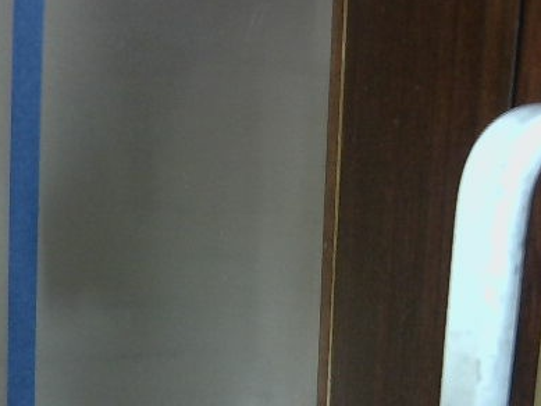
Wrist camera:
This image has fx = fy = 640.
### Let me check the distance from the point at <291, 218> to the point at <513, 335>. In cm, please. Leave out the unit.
15.6

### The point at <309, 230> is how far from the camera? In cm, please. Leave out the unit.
27.7

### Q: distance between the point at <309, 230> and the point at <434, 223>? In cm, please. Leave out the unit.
8.4

